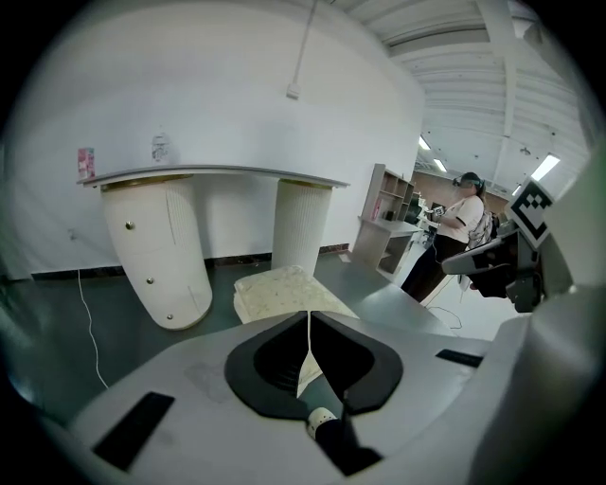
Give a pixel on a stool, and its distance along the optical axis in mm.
(284, 288), 417 mm
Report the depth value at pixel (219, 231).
910 mm.
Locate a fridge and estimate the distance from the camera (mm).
Not visible.
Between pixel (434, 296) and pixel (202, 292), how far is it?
2365 mm.
